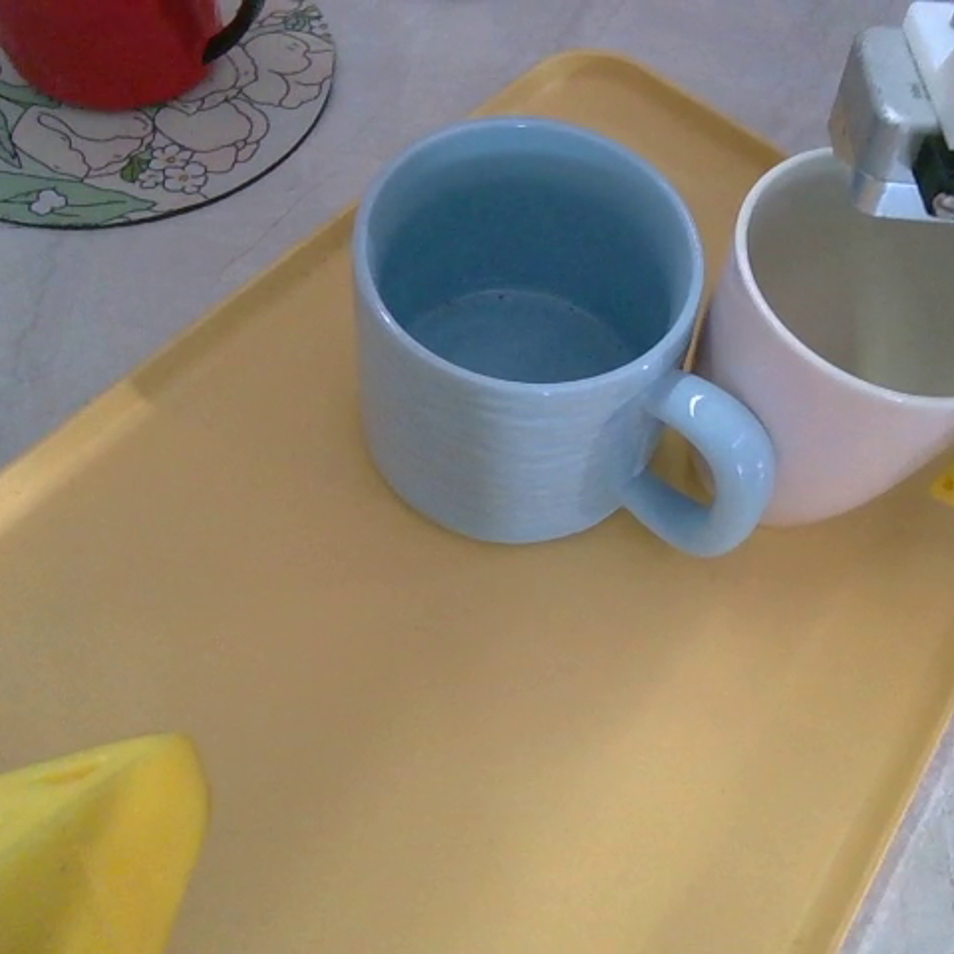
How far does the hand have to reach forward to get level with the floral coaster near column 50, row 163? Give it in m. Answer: 0.251 m
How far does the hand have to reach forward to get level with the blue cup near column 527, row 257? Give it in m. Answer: 0.204 m
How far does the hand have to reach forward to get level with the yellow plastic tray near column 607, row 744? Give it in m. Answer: 0.104 m
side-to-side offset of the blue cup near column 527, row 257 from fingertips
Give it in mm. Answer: Left by 21 mm
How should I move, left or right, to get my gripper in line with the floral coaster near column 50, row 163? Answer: Left
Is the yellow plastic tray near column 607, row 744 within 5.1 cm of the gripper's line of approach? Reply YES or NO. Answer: NO
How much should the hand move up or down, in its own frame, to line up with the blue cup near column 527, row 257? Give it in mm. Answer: Up by 24 mm
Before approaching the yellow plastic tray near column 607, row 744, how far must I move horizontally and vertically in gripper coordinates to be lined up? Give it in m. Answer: Right by 0.005 m, down by 0.098 m
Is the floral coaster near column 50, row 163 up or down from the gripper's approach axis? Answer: Up
